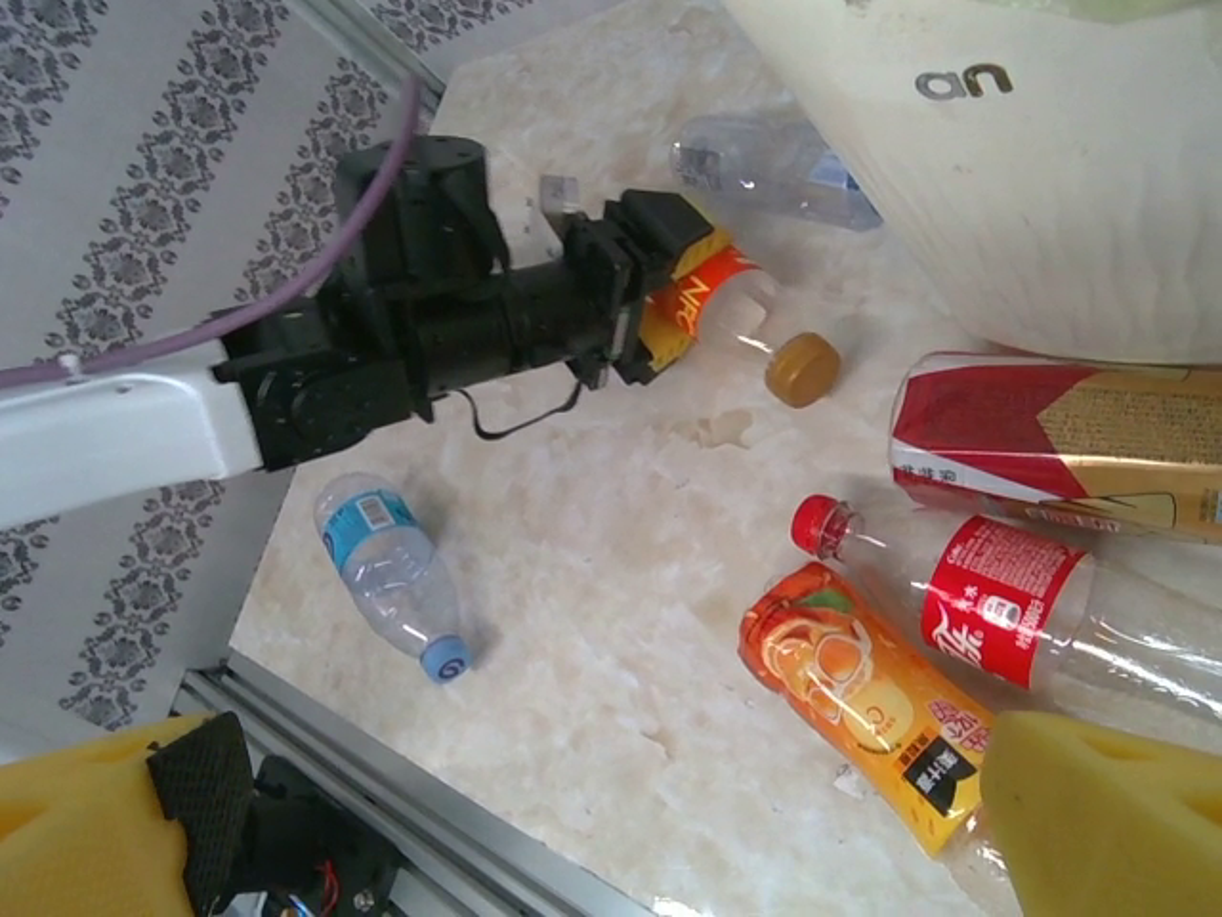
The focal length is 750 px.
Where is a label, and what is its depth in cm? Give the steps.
Position in the image: (999, 577)
Edges: (968, 662), (1022, 531)
Apparent span = √((1022 - 968)² + (662 - 531)²) = 142 px
Physical span ≈ 5.8 cm
Depth = focal length · physical span / apparent span = 750 · 5.8 / 142 = 30.6 cm
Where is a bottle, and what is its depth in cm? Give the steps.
Position in the image: (392, 572)
Edges: (355, 600), (436, 556)
Apparent span = √((436 - 355)² + (600 - 556)²) = 92 px
Physical span ≈ 6.6 cm
Depth = focal length · physical span / apparent span = 750 · 6.6 / 92 = 53.8 cm
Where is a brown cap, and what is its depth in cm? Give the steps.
Position in the image: (804, 371)
Edges: (777, 397), (830, 345)
Apparent span = √((830 - 777)² + (397 - 345)²) = 74 px
Physical span ≈ 4.0 cm
Depth = focal length · physical span / apparent span = 750 · 4.0 / 74 = 40.5 cm
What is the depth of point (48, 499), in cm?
30.2
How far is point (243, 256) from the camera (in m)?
0.799
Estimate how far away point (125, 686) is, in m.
0.753
